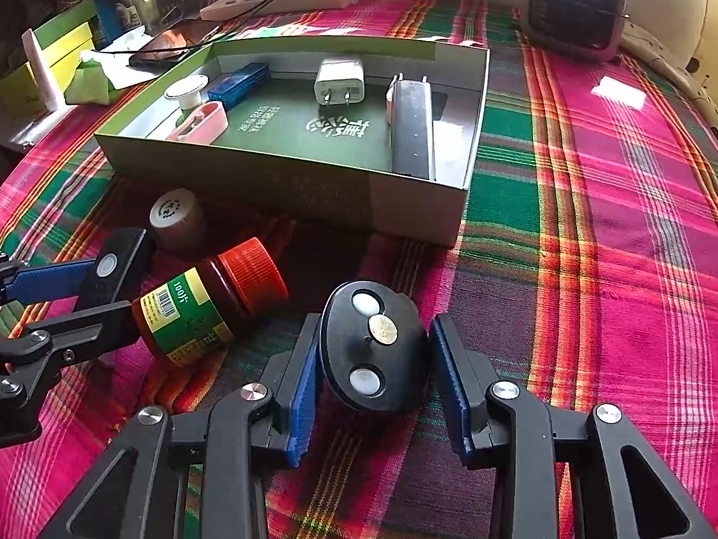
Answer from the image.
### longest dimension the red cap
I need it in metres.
0.026

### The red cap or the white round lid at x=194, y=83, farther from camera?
white round lid

